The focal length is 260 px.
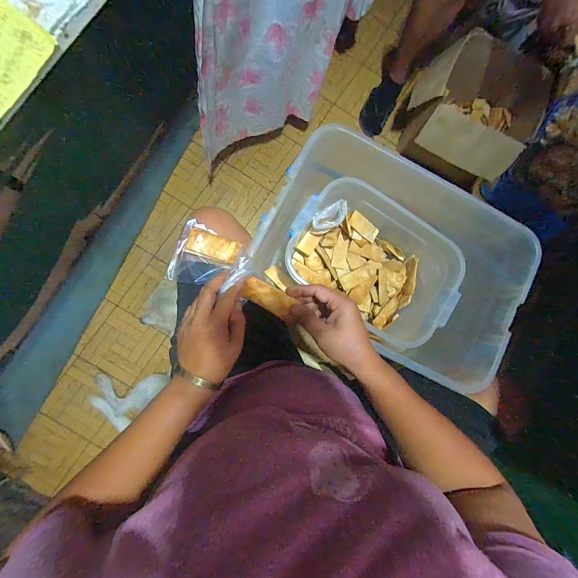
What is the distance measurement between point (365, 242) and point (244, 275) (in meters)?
0.36

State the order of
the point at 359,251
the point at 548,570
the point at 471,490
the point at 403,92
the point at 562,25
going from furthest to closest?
the point at 403,92
the point at 562,25
the point at 359,251
the point at 471,490
the point at 548,570

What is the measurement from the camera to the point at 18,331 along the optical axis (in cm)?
83.3

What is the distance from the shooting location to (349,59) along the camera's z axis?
1.03m

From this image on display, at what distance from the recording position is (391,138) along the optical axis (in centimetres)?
108.0

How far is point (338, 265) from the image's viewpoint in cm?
62.0

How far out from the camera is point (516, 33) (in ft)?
2.63

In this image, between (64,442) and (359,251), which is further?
(64,442)

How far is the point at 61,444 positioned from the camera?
0.89 m

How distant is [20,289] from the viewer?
771mm

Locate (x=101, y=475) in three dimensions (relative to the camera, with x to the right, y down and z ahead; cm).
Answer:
(-19.3, 19.3, 26.7)

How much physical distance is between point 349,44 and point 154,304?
1.23 meters

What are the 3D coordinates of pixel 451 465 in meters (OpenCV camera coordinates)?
(0.187, 0.202, 0.298)

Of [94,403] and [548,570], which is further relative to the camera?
[94,403]

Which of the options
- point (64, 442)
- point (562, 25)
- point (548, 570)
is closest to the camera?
point (548, 570)

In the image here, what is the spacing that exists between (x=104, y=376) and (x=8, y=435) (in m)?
0.35

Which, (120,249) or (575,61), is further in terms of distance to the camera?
(120,249)

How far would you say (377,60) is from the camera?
103.7 cm

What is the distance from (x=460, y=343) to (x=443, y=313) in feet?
0.31

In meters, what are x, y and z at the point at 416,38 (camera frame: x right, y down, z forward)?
(0.409, -0.809, 0.836)

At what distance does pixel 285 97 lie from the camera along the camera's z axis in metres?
0.81

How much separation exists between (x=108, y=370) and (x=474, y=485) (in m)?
1.04

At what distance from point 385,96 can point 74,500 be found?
1.33 meters
